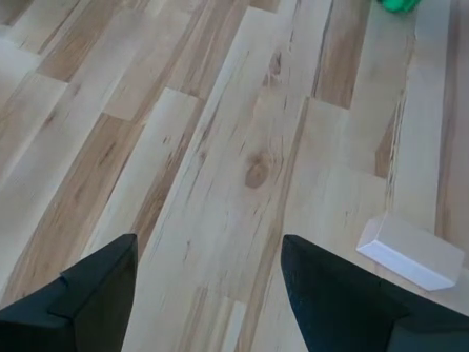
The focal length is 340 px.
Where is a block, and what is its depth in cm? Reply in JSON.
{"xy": [405, 248], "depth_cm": 24.6}
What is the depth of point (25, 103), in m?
0.319
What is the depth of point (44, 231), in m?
0.271
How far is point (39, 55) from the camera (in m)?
0.343
